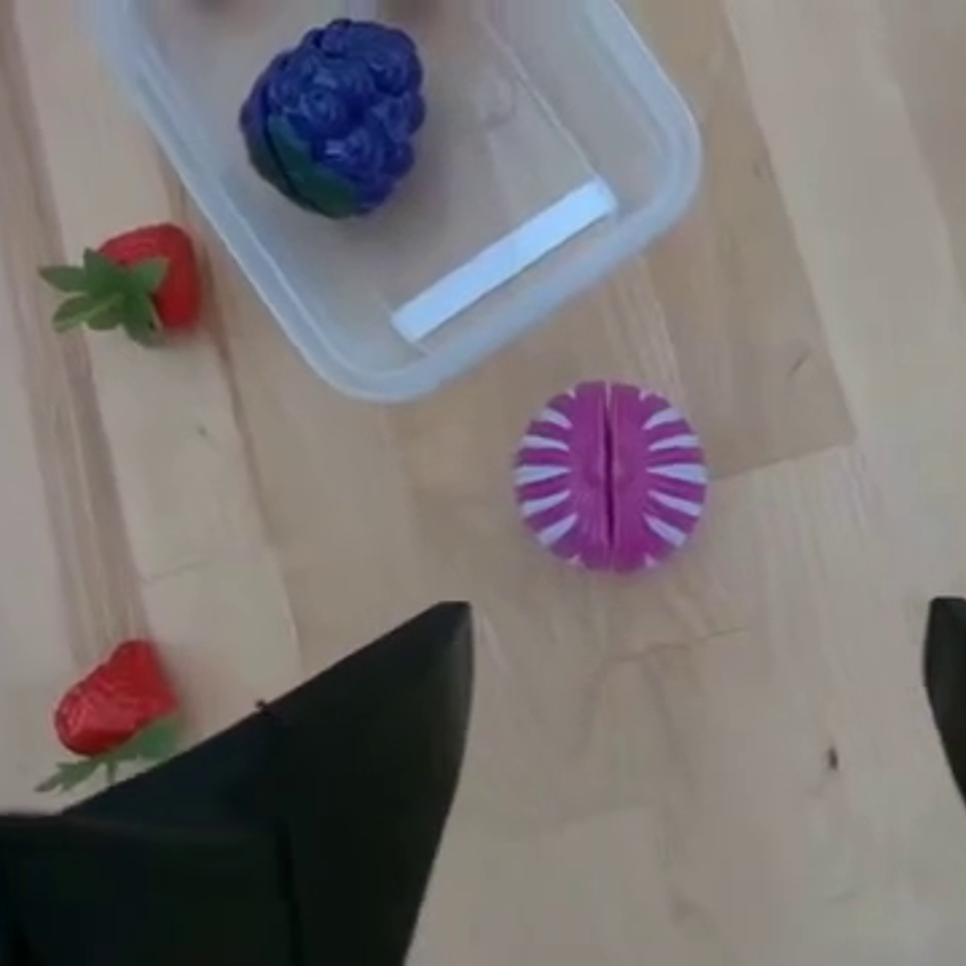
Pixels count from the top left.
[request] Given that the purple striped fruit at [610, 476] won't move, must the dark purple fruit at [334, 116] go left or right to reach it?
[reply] right
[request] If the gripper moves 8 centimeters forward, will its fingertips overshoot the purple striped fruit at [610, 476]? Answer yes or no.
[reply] No
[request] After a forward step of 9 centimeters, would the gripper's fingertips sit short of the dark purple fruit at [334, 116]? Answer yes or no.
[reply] Yes
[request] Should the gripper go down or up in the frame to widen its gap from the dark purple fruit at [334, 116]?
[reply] down
